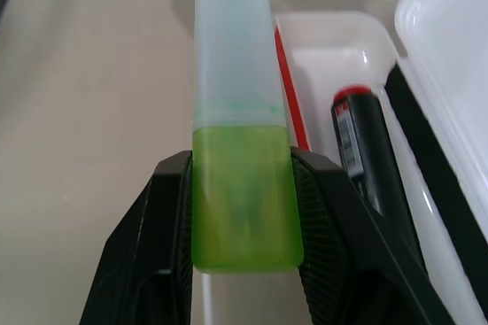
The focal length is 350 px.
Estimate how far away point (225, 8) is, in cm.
11.5
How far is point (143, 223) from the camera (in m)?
0.07
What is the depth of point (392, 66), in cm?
17.2
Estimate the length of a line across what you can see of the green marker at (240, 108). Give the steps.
Physical span ≈ 2.5 cm
Edges: (195, 108), (283, 108)
Apparent span = 283 - 195 = 88 px
